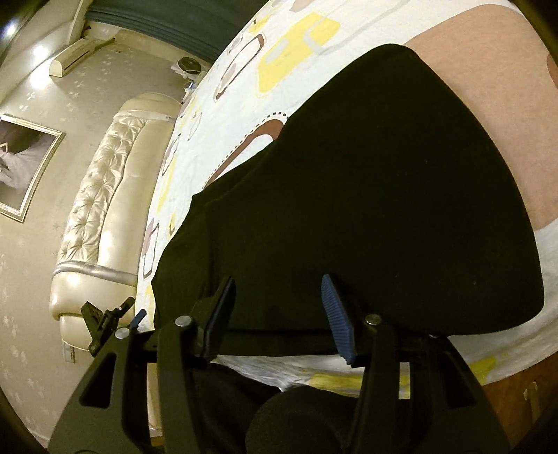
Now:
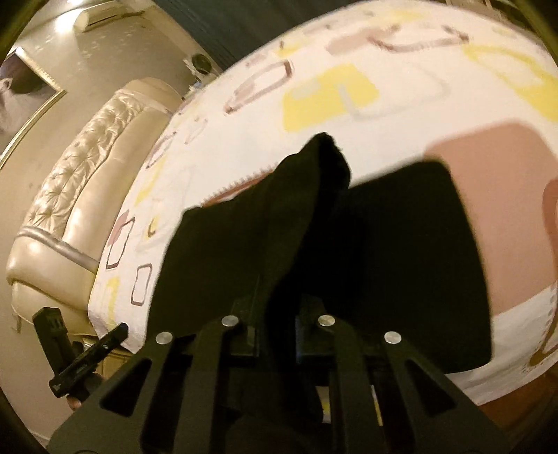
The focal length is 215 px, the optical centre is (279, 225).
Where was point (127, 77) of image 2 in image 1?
[121, 100]
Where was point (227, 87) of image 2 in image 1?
[215, 77]
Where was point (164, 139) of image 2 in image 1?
[172, 144]
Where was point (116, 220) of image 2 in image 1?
[145, 231]
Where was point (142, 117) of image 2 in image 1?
[146, 131]
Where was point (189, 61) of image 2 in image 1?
[176, 67]
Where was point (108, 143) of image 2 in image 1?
[120, 165]
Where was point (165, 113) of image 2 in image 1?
[167, 121]
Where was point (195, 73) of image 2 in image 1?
[186, 75]
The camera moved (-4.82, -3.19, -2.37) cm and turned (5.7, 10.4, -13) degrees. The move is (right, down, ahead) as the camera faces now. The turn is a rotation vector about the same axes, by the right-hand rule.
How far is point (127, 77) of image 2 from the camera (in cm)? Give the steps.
In image 1: (121, 100)
Lens distortion: too large to triangulate
Depth by eye ≈ 134.6 cm
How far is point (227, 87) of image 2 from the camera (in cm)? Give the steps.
In image 1: (215, 77)
Lens distortion: too large to triangulate
Depth by eye ≈ 82.4 cm
